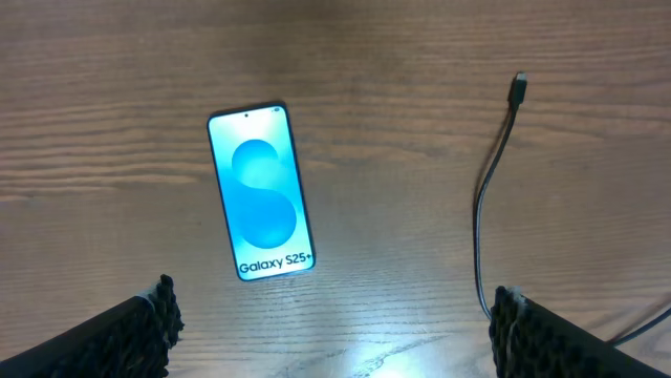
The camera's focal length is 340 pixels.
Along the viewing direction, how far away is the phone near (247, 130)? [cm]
31.3 centimetres
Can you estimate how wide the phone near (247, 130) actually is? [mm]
74 millimetres
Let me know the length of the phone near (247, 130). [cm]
15.8 centimetres
